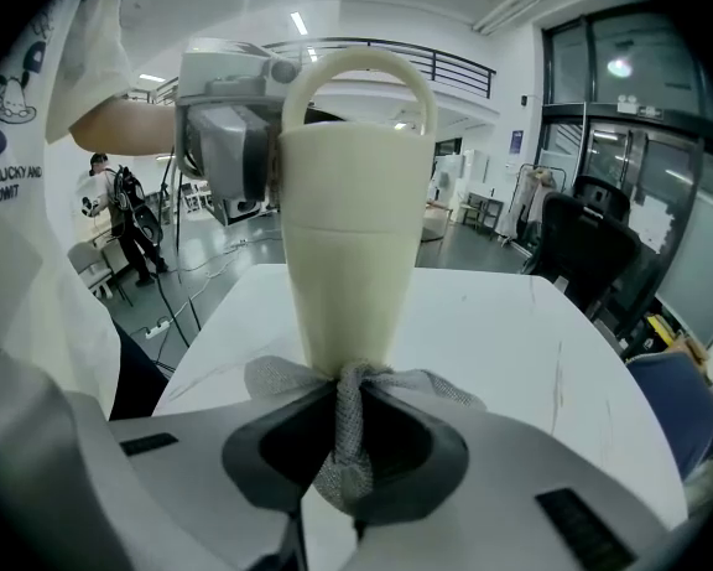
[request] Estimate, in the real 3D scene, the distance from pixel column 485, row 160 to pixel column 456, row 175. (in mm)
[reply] 769 millimetres.
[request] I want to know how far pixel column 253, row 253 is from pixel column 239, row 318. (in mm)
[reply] 2174 millimetres.
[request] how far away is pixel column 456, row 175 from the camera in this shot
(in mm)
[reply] 3709 millimetres.
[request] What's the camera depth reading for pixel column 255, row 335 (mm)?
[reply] 205 millimetres.
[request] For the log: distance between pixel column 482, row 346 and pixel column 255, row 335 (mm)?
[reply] 288 millimetres.
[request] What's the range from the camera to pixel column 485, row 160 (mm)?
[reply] 3041 millimetres.
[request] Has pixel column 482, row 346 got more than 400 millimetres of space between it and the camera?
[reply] No.
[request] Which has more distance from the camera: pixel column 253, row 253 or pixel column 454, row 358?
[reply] Pixel column 253, row 253.
